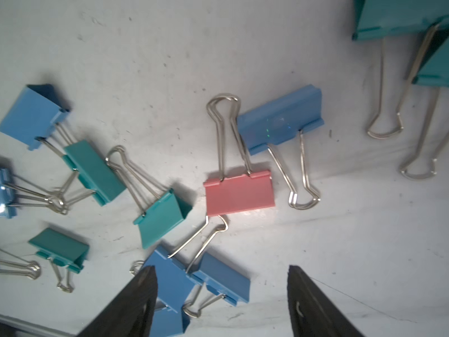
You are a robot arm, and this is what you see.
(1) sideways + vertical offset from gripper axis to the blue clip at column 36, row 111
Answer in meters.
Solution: 0.142m left and 0.060m up
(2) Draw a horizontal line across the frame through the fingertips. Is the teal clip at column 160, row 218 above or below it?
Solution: Above
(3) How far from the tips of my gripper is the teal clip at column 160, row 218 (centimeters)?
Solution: 8.0cm
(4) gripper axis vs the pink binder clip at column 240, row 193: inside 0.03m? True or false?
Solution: True
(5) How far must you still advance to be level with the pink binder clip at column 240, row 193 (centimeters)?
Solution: 5.4cm
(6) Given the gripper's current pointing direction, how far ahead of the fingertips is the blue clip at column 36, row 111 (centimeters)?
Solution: 8.2cm
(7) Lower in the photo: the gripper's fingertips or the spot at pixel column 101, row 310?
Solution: The spot at pixel column 101, row 310
